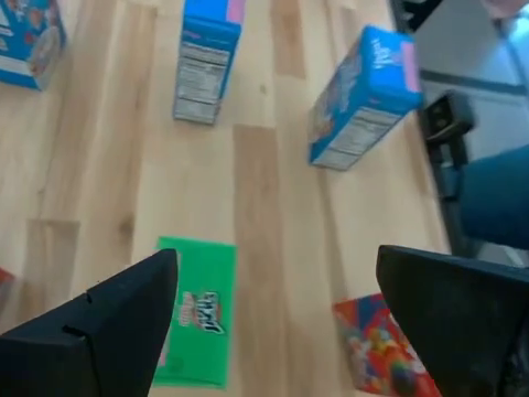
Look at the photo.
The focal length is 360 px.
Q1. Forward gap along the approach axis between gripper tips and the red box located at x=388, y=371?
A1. Approximately 103 mm.

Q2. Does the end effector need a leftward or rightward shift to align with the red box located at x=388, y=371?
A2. Right.

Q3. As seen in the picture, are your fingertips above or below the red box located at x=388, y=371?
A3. Above.

